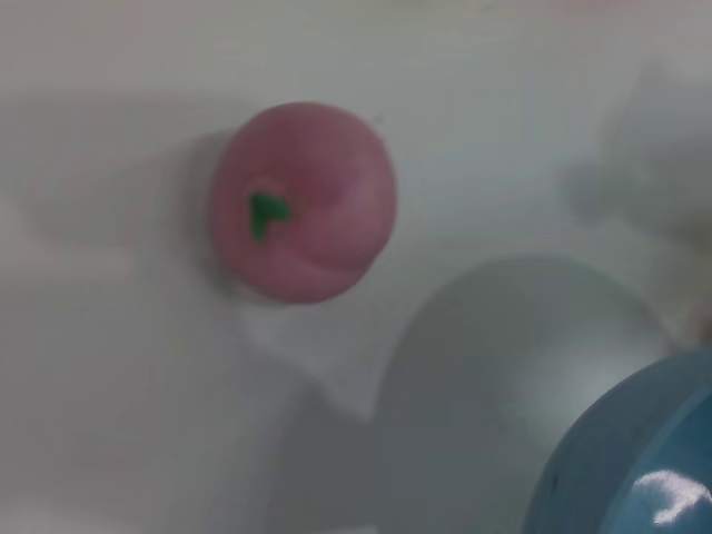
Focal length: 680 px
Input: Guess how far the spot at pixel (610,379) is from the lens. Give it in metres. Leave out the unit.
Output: 0.27
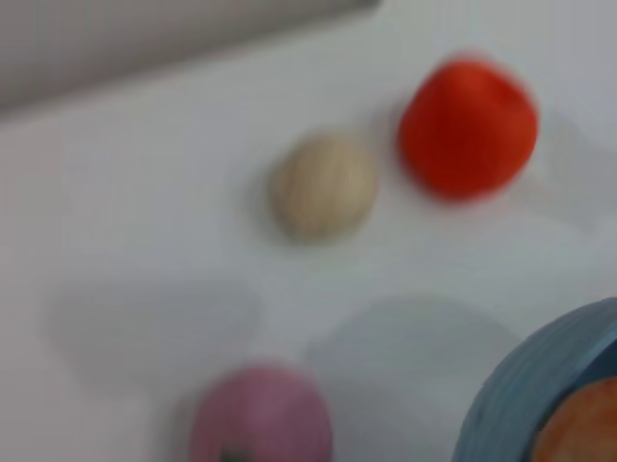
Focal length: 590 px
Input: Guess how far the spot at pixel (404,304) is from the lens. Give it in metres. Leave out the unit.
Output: 0.33
